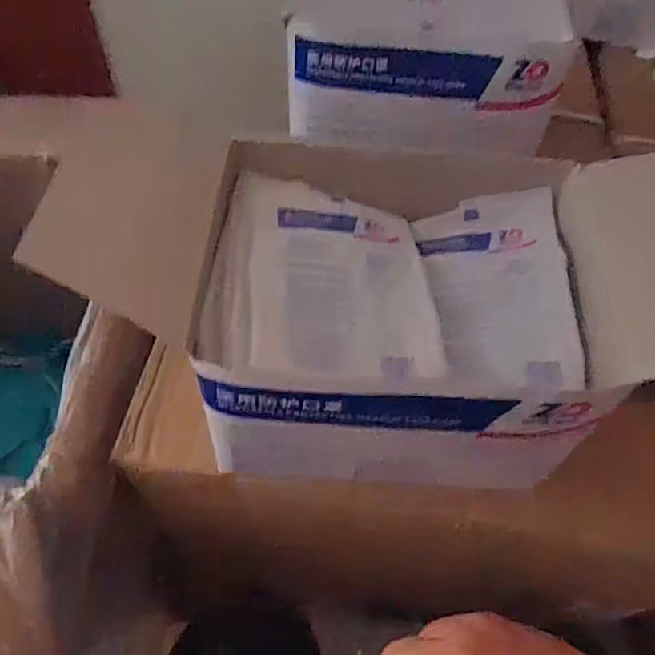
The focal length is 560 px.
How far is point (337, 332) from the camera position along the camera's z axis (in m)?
0.370

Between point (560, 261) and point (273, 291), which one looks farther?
point (560, 261)

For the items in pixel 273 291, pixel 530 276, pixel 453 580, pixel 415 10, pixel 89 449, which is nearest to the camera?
pixel 273 291

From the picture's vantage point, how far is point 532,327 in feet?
1.330

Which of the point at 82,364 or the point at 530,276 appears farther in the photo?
the point at 82,364

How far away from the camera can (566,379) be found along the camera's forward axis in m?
0.384

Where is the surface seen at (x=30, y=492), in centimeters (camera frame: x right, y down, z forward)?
(-22.7, 12.6, 42.8)

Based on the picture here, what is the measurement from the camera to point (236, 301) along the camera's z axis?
1.203 ft

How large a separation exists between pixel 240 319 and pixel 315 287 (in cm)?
5.8

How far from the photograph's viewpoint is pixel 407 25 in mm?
522

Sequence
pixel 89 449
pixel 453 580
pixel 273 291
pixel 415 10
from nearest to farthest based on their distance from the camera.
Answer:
pixel 273 291 < pixel 89 449 < pixel 415 10 < pixel 453 580

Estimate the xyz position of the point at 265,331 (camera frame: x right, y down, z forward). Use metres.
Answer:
(-0.038, 0.003, 0.345)

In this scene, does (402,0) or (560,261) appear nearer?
(560,261)

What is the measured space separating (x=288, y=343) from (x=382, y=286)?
9.6 centimetres

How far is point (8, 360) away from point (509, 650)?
91.4 centimetres

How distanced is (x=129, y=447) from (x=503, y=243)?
35.0cm

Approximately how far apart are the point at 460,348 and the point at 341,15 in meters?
0.361

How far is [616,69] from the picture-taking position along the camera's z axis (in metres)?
0.843

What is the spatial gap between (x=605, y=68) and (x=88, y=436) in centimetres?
87.5

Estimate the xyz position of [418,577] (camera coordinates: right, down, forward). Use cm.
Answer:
(10.2, 28.1, 63.1)

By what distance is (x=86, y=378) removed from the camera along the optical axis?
495 millimetres

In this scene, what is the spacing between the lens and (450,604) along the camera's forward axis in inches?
24.20

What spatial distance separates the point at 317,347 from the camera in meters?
0.355
